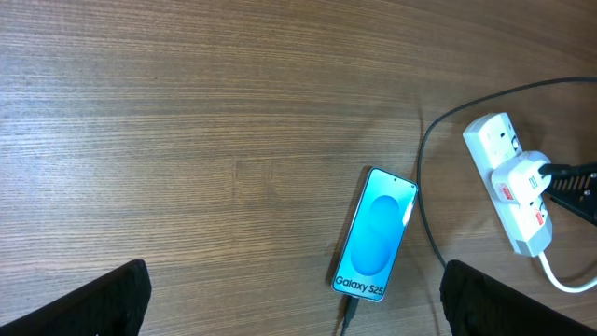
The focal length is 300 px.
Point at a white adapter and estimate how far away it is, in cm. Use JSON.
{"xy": [519, 182], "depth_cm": 35.8}
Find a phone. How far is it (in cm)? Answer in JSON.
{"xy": [388, 195], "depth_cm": 35.1}
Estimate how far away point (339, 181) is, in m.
0.341
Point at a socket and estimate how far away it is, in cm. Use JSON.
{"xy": [490, 134], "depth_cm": 37.5}
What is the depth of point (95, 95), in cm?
26.4
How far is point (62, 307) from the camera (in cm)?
6.2
